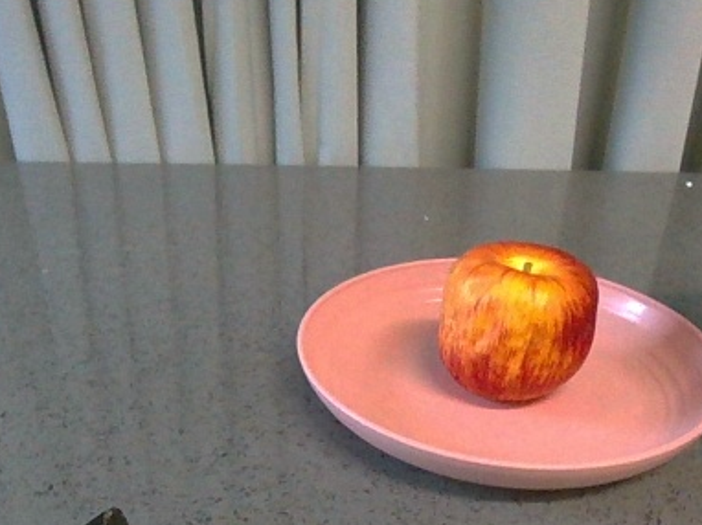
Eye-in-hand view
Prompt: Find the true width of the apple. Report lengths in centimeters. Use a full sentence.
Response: Side to side, the width of the apple is about 6.5 cm.

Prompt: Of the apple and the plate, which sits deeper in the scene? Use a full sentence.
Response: Comparing the plate and the apple, the more distant object is the plate.

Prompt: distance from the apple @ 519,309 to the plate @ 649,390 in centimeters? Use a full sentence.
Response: From the apple @ 519,309 to the plate @ 649,390 it is 9.1 cm.

